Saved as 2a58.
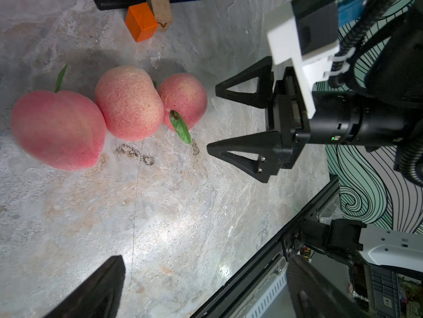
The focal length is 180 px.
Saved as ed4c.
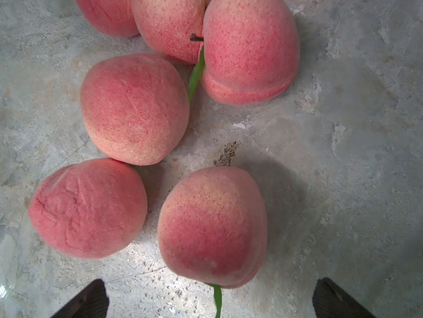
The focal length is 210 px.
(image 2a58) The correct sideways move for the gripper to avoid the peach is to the right.
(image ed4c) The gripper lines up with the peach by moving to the left.
